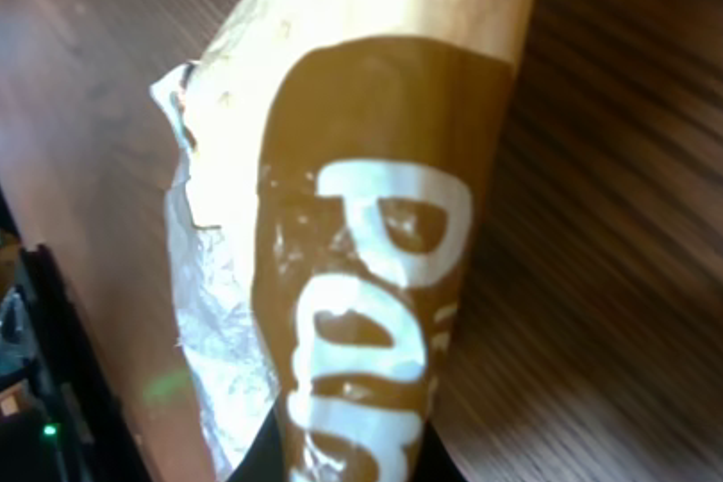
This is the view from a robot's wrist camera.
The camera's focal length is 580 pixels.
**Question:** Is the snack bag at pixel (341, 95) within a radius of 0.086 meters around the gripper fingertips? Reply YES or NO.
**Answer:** YES

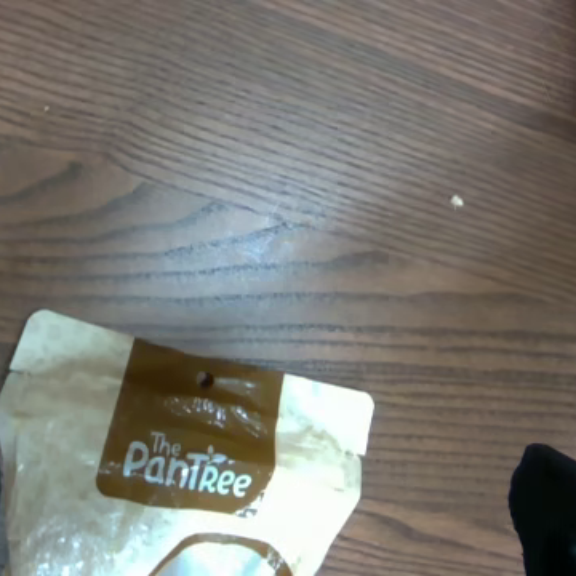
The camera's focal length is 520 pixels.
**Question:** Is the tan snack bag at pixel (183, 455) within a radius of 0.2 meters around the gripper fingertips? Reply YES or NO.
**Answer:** YES

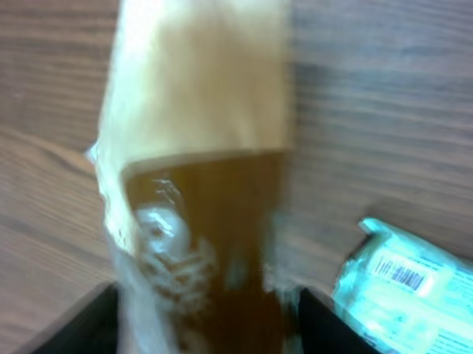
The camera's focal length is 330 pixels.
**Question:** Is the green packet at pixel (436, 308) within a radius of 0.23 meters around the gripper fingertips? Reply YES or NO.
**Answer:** YES

